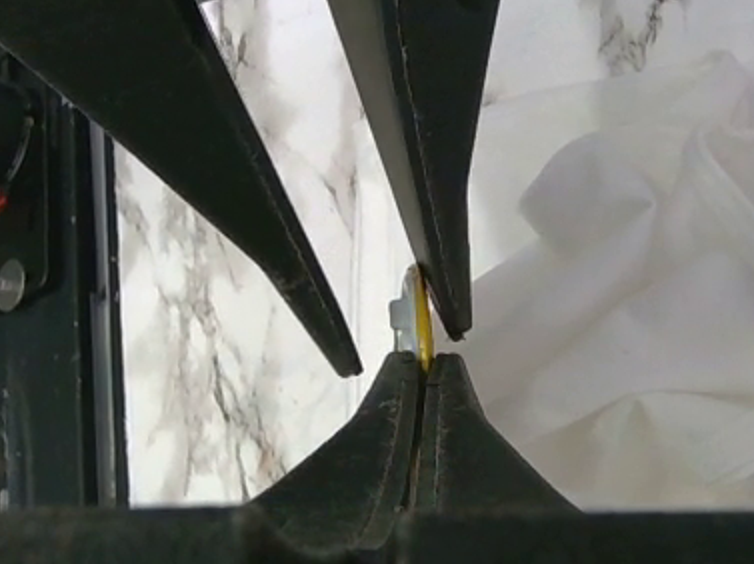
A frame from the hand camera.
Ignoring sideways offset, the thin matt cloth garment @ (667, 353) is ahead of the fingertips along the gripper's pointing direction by 1 in.
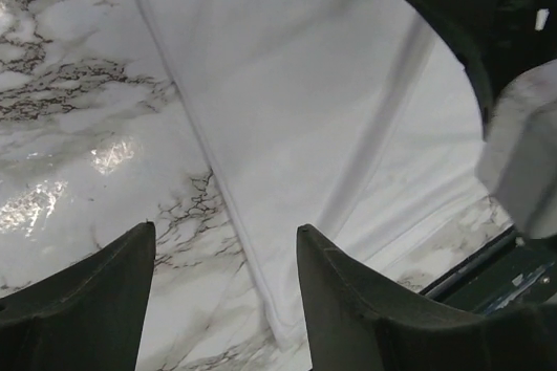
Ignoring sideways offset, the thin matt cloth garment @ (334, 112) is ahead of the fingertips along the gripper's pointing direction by 5 in.
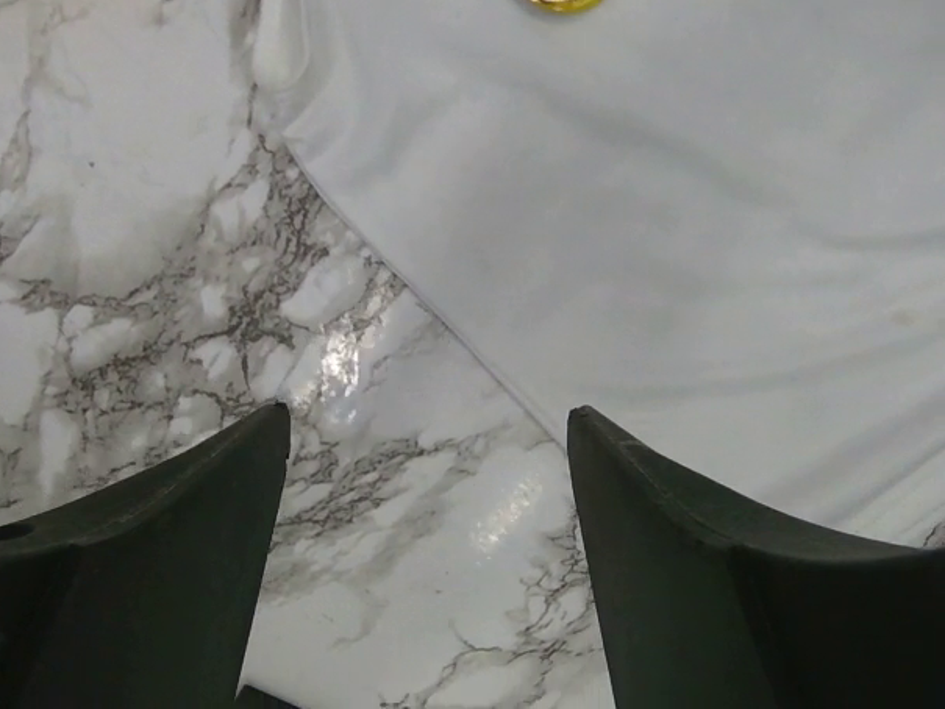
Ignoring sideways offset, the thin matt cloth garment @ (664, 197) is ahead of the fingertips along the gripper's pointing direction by 5 in.
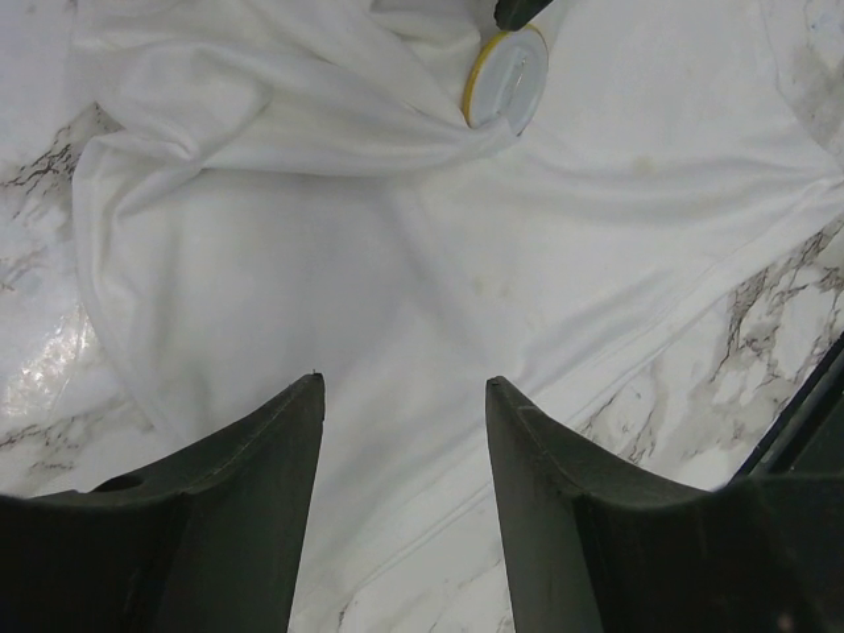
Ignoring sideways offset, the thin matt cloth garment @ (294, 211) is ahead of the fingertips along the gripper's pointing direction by 3 in.
